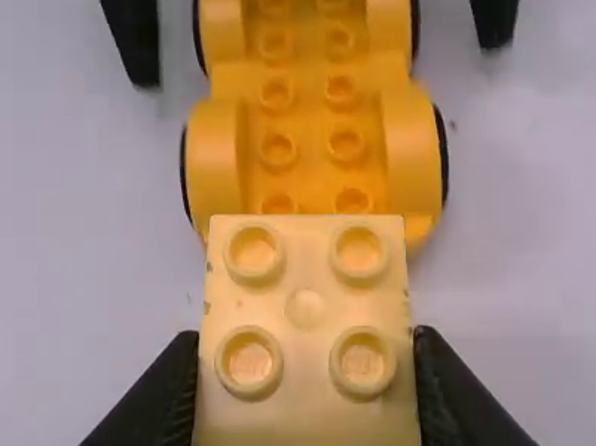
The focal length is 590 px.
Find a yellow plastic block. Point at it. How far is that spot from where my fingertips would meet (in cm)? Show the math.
Where the fingertips would meet: pixel (304, 363), depth: about 9.5 cm
Yellow plastic block: pixel (306, 402), depth: about 8.2 cm
Ahead = object depth - fingertip depth = 8.2 - 9.5 = -1.3 cm
Right of the fingertips: about 0.0 cm
Down from the fingertips: about 0.1 cm
Total distance = sqrt(ahead^2 + right^2 + down^2) = sqrt((-1.3)^2 + 0.0^2 + 0.1^2) = 1.3 cm
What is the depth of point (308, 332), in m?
0.087
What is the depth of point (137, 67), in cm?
15.4
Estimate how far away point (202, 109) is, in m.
0.135
